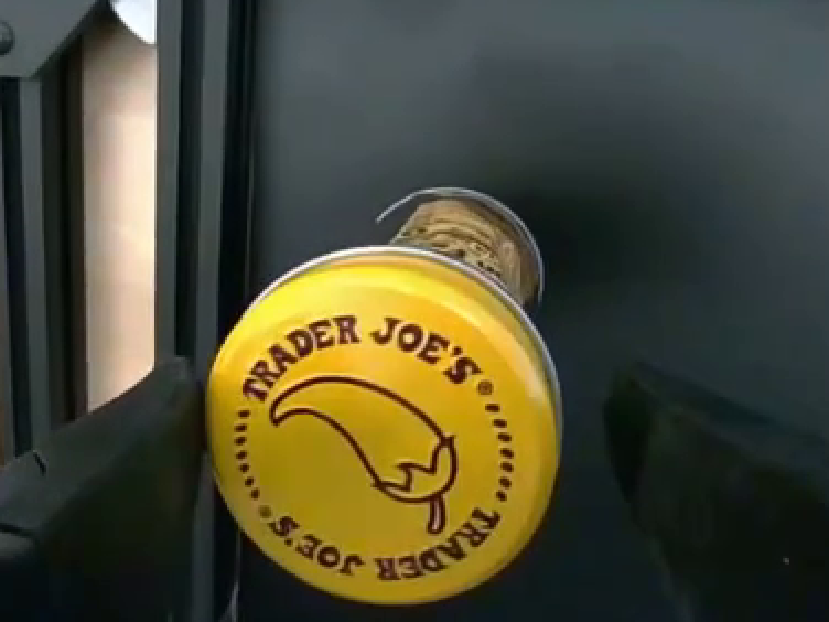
(1) If a spotlight crossed the photo starting at the right edge, would it light the black frame rail near (203,133) before or after lighting the centre?
Solution: after
(2) If this photo were rotated 180 degrees, which would then sit nearer the top edge, the black frame rail near (203,133) or the yellow-lidded jar near (386,426)?
Solution: the yellow-lidded jar
(3) I want a half-size crop that excludes the black frame rail near (203,133). Which half do I discard, left or right?
Solution: left
(4) If depth is the z coordinate along the optical axis, pointing away from the lens, is the depth of the yellow-lidded jar near (386,426) higher than that of the black frame rail near (203,133)?
Solution: no
(5) If a sensor reports each object's distance from the lens in meters, which reading would be lower, the yellow-lidded jar near (386,426) or the black frame rail near (203,133)?
Solution: the yellow-lidded jar
